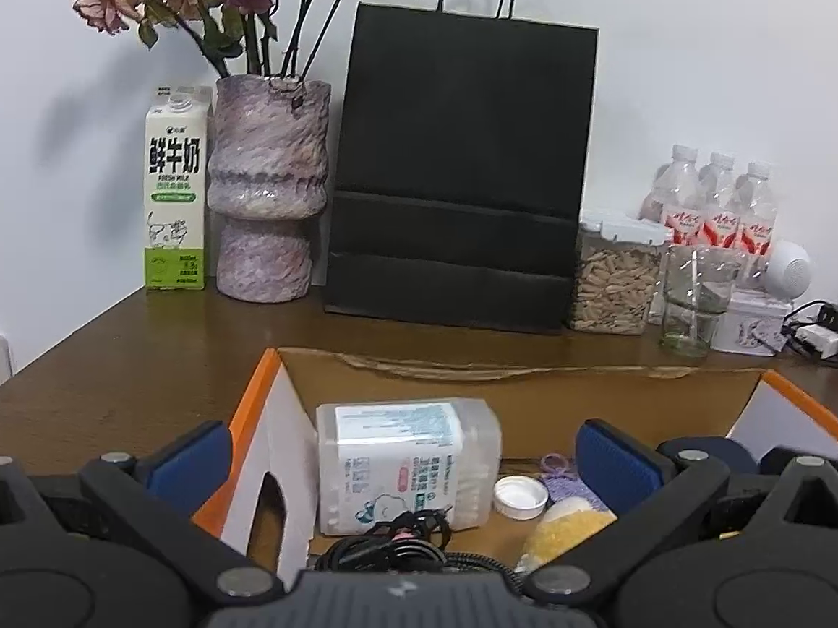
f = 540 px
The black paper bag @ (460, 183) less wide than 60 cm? yes
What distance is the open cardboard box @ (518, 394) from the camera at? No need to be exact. Estimated at 31 cm.
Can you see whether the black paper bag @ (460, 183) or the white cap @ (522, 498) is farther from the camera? I think the black paper bag.
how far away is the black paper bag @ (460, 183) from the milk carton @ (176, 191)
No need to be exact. About 31 cm apart.
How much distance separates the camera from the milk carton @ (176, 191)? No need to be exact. 56 cm, roughly.
